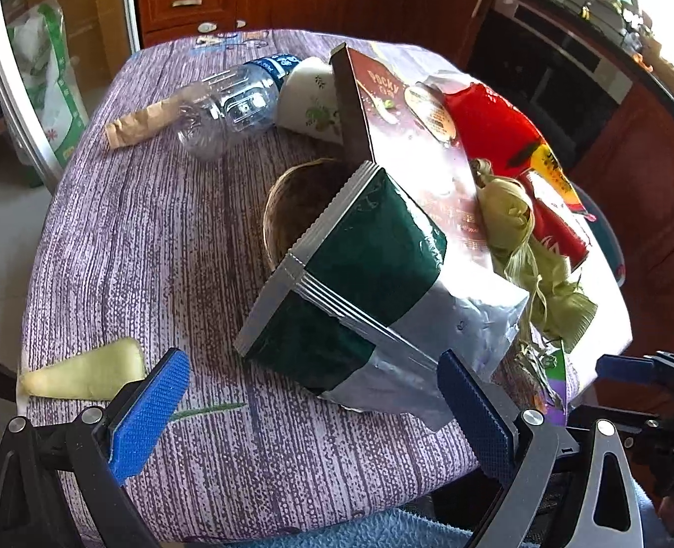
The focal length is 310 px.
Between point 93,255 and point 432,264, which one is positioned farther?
point 93,255

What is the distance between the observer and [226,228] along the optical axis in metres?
0.193

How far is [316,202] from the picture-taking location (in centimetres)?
18.2

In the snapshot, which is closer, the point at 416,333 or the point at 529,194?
the point at 416,333

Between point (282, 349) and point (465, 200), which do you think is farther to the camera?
point (465, 200)

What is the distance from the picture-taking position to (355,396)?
0.477 feet

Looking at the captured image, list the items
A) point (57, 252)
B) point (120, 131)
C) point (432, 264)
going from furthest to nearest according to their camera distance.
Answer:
point (120, 131) > point (57, 252) > point (432, 264)

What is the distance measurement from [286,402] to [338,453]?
3.9 cm

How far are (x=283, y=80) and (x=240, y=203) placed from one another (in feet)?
0.364

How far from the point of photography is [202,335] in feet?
0.516

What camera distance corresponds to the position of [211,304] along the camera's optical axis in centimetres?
16.8

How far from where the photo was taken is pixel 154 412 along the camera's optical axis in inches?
2.99

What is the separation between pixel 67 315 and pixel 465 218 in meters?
0.259

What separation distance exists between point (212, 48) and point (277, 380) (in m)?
0.474

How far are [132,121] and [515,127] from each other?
329 millimetres

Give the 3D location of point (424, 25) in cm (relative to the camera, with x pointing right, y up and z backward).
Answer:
(43.5, 113.7, -102.7)

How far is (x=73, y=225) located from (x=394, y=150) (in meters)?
0.233

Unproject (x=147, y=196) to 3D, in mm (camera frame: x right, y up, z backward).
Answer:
(-141, 58, -192)

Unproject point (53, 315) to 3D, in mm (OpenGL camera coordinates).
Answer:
(-184, -29, -135)

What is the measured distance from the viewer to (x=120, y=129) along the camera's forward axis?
19.5cm

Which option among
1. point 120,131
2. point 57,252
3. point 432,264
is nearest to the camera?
point 432,264

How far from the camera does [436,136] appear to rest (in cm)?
17.8

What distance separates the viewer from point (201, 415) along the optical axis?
5.30 inches
